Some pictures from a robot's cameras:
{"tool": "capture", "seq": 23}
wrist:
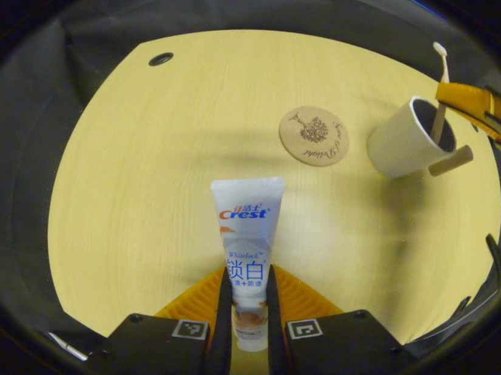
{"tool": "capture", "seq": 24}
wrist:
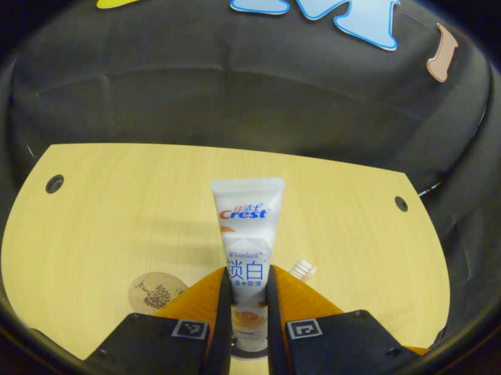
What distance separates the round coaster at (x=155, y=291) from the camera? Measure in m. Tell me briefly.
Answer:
Depth: 0.211 m.
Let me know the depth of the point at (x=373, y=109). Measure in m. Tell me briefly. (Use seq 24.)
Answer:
I'd estimate 0.393 m.
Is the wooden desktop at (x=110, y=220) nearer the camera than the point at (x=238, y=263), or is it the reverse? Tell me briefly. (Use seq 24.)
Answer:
the point at (x=238, y=263)
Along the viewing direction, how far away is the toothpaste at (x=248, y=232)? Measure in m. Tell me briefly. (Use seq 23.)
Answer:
Roughly 0.088 m.
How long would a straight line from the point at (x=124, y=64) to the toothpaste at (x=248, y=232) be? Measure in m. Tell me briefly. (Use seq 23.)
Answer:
They're about 0.388 m apart.
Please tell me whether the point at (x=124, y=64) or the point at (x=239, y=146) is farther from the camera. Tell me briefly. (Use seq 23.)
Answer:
The point at (x=124, y=64) is the more distant one.
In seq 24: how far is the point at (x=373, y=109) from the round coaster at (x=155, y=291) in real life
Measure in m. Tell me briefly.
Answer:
About 0.630 m apart.
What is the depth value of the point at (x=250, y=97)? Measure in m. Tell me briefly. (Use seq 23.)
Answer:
0.205 m, roughly.
